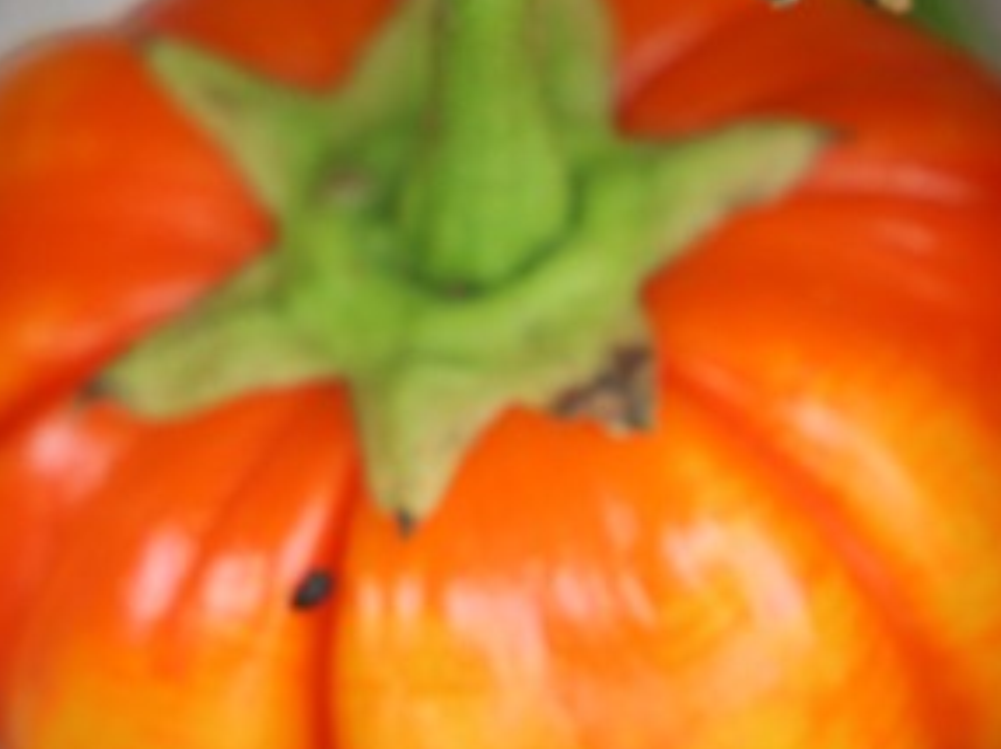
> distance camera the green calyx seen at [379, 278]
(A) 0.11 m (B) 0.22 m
B
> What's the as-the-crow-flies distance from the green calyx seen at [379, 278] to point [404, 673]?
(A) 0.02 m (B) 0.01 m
A
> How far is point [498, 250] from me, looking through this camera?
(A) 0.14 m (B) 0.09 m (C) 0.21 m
C
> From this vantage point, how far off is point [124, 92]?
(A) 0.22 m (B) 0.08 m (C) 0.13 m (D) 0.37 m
A
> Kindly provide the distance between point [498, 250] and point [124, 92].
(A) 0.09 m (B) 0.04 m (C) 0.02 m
C
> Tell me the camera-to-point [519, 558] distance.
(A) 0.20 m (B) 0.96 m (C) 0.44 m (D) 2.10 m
A
